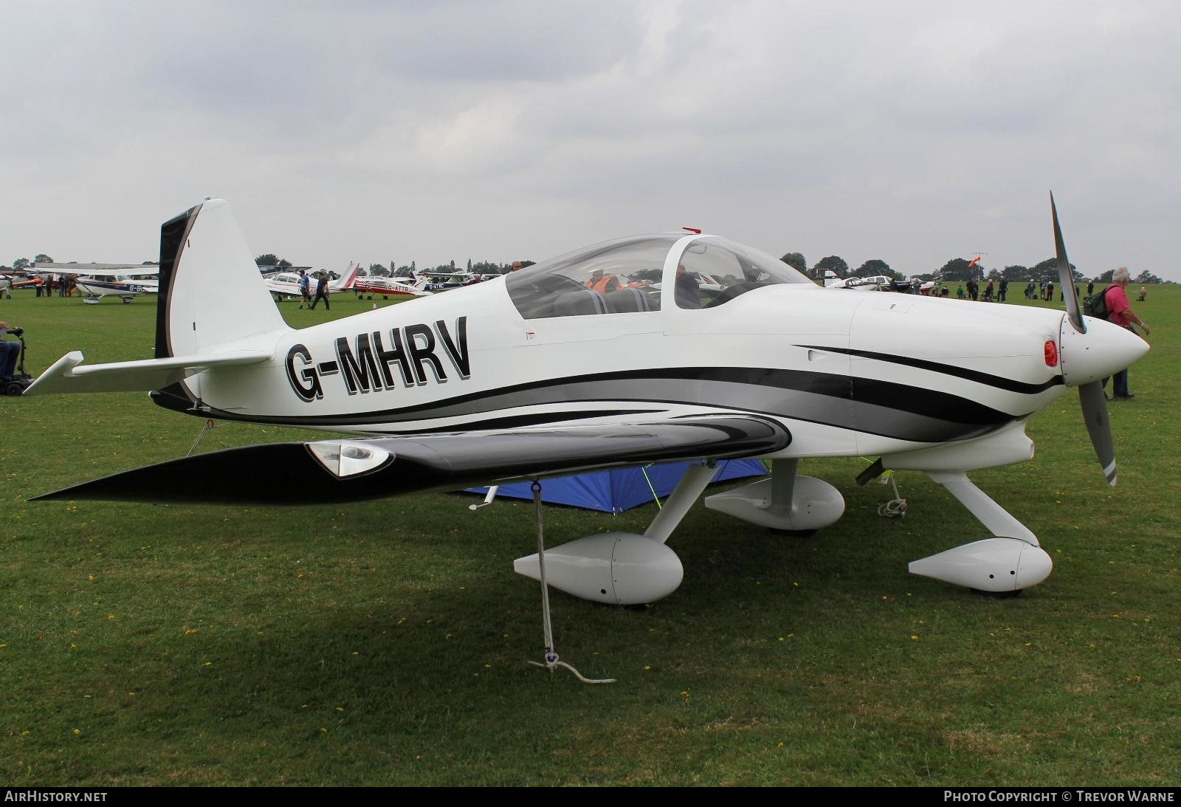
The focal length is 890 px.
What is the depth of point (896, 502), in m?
7.031
